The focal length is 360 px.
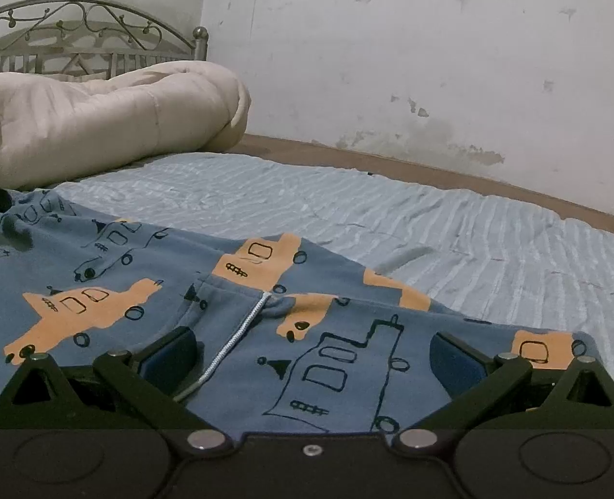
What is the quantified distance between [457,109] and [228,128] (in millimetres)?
858

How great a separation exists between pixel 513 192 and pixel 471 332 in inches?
42.71

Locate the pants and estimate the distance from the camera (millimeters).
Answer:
(125, 292), 182 millimeters

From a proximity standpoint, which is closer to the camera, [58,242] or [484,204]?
[58,242]

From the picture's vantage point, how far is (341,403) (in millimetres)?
124

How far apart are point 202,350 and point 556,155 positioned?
138.2 cm

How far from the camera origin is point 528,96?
1.055 metres

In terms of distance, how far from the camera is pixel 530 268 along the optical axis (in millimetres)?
285

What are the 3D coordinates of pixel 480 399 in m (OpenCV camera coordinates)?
(0.038, 0.033, 0.068)

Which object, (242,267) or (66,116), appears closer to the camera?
(242,267)

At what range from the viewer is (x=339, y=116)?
1.476m

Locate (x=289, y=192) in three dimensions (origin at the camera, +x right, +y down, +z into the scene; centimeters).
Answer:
(-2.3, -7.5, 47.6)

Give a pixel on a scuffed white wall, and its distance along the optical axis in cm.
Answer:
[454, 36], 112.4 cm

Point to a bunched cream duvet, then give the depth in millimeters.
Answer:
[106,123], 517 millimeters

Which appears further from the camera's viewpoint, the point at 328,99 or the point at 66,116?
the point at 328,99

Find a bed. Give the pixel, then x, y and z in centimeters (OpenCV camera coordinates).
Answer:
[406,215], at (11.8, -4.1, 42.0)

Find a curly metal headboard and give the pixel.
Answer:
[62, 31]

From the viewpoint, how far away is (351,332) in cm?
16.1

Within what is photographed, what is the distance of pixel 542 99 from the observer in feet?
3.382

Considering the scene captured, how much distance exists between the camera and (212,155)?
2.378ft

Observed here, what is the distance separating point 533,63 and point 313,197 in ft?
3.780

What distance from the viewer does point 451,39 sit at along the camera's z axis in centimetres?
113.5
